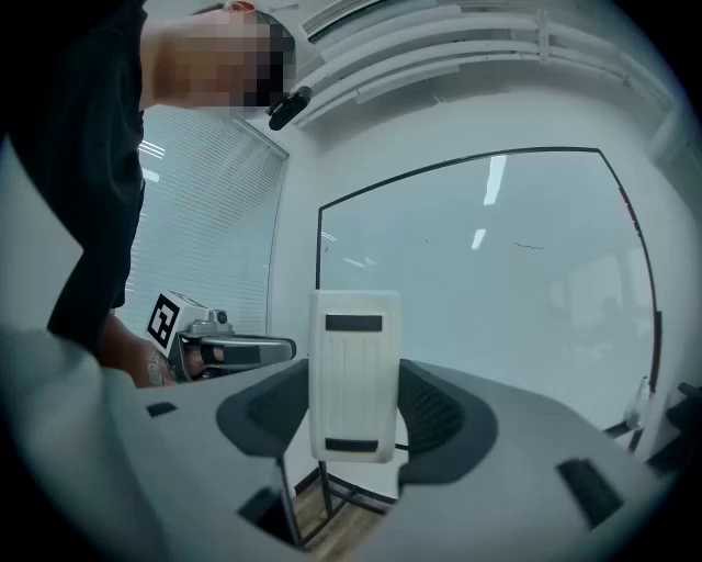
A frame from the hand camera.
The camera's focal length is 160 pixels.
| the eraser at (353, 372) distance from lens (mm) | 96 |
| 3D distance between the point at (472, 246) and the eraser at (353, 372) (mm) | 467 |
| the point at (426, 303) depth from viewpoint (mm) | 437 |
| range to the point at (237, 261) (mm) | 764 |
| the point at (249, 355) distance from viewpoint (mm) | 147 |
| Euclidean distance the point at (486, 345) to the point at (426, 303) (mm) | 193 |
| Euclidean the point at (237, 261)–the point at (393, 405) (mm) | 932 |
